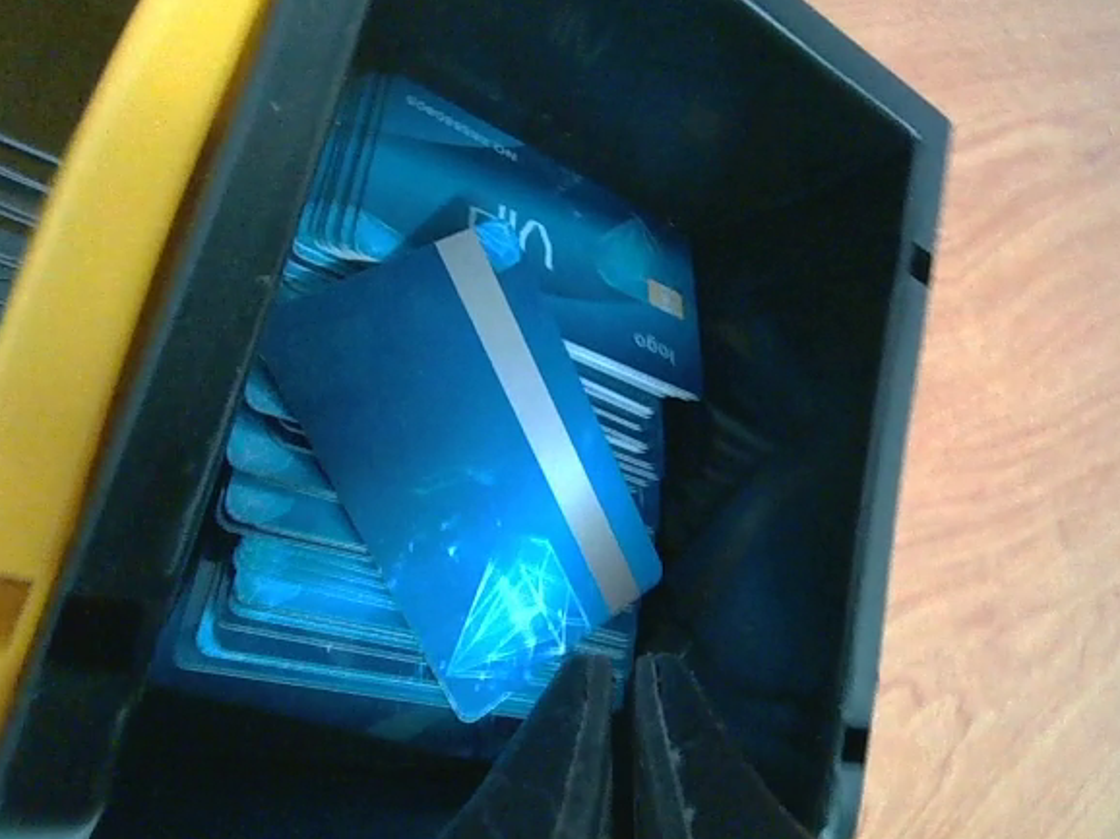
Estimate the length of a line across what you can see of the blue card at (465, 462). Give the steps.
Actual size ≈ 5.3 cm
Endpoints: (354, 524), (585, 397)
Apparent size = √((585 − 354)² + (524 − 397)²) = 264 px
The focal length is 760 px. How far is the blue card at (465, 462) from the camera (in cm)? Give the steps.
Depth = focal length × actual size ÷ apparent size = 760 × 5.3 ÷ 264 = 15.3 cm
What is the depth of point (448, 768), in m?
0.16
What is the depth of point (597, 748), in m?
0.07
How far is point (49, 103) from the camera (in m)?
0.12
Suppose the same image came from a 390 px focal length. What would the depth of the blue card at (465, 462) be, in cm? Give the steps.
Depth = focal length × actual size ÷ apparent size = 390 × 5.3 ÷ 264 = 7.8 cm
